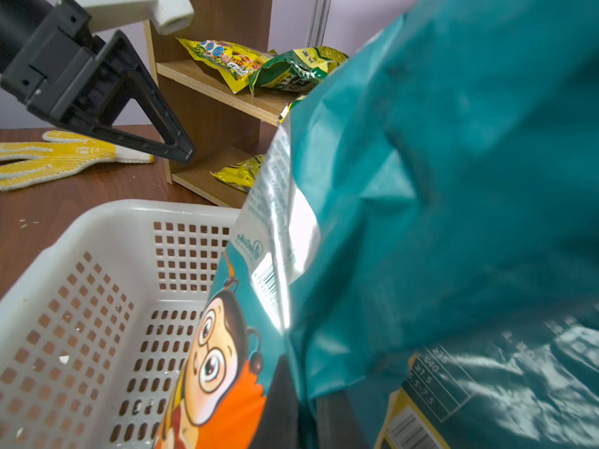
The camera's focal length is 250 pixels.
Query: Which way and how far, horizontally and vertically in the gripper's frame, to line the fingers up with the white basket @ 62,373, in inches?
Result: 6.3 in to the left; 3.1 in down
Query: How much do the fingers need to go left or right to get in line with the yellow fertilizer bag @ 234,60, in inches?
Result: 2.7 in to the left
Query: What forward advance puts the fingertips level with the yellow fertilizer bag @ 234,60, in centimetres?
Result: 29.7 cm
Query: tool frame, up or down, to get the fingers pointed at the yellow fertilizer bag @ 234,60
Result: up
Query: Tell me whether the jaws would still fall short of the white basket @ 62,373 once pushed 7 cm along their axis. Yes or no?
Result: no
